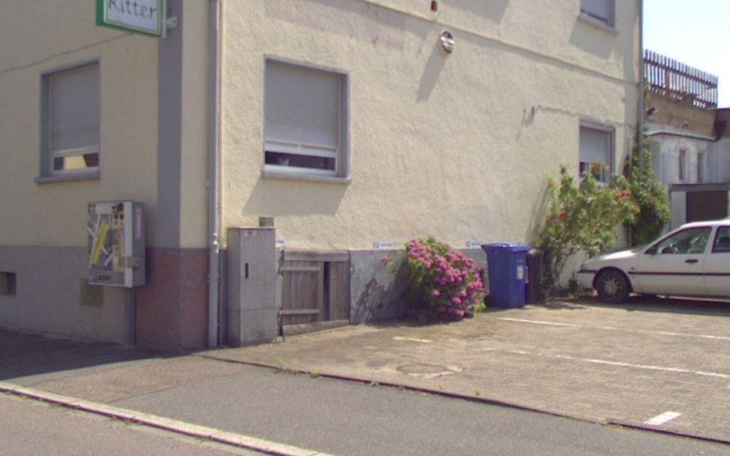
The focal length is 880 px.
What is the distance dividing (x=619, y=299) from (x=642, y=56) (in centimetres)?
722

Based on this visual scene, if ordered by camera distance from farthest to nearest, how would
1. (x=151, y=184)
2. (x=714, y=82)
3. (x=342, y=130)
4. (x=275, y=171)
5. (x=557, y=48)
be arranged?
(x=714, y=82) → (x=557, y=48) → (x=342, y=130) → (x=275, y=171) → (x=151, y=184)

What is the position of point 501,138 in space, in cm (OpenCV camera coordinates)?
(245, -155, 1574)

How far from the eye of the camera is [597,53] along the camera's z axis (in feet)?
60.9

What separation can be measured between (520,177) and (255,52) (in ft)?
21.8

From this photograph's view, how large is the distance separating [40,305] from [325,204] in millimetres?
4376

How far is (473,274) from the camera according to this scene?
13464mm

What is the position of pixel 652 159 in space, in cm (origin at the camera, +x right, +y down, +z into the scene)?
(689, -160, 2111)

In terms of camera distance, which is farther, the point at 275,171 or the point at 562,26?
the point at 562,26

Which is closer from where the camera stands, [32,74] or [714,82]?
[32,74]

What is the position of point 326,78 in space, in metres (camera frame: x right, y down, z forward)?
(-0.55, -2.09, 12.53)

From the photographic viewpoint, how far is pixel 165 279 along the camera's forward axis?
10580 mm

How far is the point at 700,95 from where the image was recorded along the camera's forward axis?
22991mm

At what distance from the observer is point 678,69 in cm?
2183

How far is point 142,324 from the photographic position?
35.9 ft

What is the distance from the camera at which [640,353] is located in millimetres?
10216

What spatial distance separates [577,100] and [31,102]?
10.6 metres

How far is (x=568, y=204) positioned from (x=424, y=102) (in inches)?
144

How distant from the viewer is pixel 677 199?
2124 centimetres

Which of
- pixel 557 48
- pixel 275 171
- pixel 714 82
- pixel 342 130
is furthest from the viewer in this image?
pixel 714 82

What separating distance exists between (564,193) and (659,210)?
4.20 metres

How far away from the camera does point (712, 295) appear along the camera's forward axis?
14194 mm

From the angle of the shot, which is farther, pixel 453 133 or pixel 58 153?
pixel 453 133
